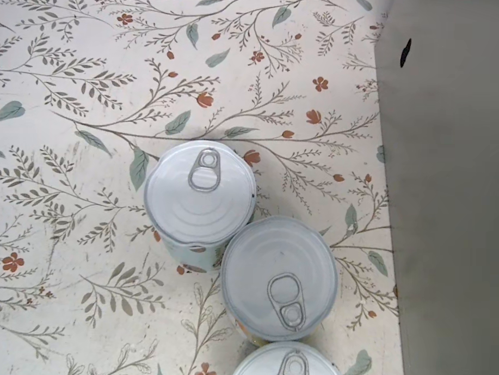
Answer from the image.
> How wide does the can at (199, 192) measure?
Approximately 73 millimeters.
